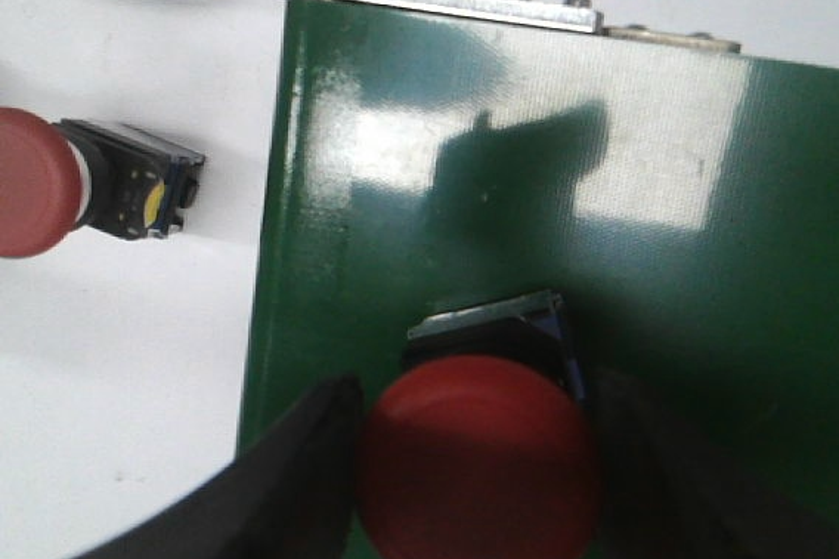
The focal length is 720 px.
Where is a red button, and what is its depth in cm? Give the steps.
Pixel: (480, 472)
Opposite edges: (359, 479), (598, 479)
Apparent span = 598 - 359 = 239 px
Physical span ≈ 3.8 cm
Distance = focal length * physical span / apparent span = 720 * 3.8 / 239 = 11.4 cm
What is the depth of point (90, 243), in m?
0.261
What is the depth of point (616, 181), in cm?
17.9
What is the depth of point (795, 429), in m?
0.183
